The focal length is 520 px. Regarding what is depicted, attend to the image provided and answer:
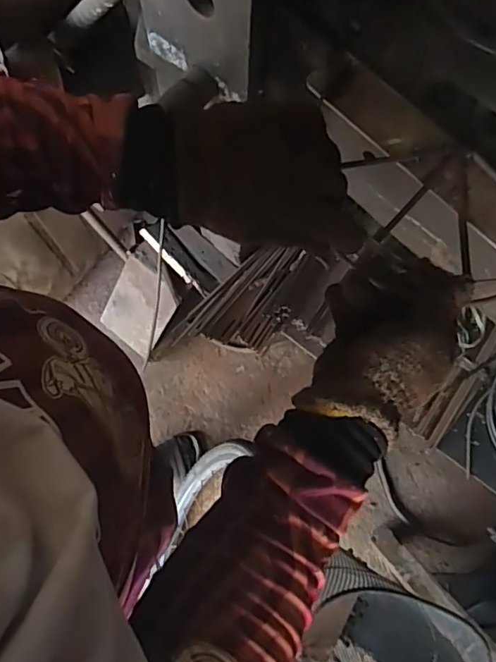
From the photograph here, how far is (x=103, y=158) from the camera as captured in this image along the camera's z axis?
1.082 feet

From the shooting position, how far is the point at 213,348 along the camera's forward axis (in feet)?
4.425

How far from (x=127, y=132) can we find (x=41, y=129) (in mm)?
51

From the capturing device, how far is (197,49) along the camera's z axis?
18.01 inches

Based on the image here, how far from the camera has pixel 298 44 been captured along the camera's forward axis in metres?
0.436

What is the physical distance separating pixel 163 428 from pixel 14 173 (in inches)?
40.65

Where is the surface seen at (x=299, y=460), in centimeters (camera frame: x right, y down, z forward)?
(3.3, 8.3, 33.6)

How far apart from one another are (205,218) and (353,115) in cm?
16.8

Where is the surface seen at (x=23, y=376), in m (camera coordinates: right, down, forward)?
(-0.130, 0.026, 0.304)

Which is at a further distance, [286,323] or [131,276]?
[131,276]

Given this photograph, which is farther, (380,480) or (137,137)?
(380,480)

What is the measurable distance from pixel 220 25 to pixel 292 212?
17.5 centimetres

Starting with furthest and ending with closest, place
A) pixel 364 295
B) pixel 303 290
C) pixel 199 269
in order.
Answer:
pixel 199 269 → pixel 303 290 → pixel 364 295

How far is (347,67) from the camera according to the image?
43.3 centimetres

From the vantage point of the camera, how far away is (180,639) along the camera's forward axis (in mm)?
305

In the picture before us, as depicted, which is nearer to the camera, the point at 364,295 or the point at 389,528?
the point at 364,295

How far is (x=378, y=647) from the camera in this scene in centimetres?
104.7

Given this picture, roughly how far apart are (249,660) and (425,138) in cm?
39.7

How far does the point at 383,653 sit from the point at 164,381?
770 millimetres

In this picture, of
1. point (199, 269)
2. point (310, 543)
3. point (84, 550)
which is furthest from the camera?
point (199, 269)

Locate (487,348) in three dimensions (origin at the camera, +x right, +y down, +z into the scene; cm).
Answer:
(43.6, 3.2, 94.9)

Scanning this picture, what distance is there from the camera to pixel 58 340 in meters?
0.355

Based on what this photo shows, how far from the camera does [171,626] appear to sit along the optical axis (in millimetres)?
312
